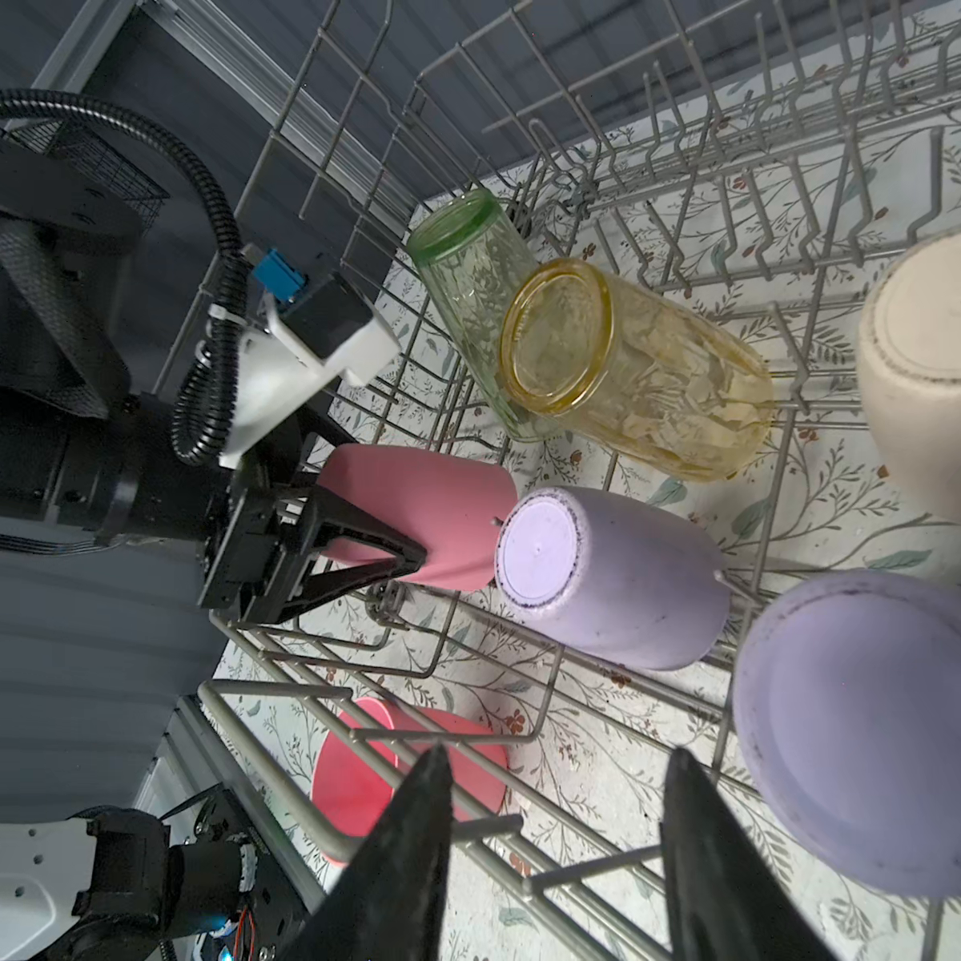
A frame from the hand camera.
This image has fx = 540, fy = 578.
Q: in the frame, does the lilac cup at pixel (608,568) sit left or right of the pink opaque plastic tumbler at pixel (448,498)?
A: right
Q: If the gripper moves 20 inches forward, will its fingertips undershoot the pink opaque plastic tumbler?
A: no
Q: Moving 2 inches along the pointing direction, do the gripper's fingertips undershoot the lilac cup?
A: yes
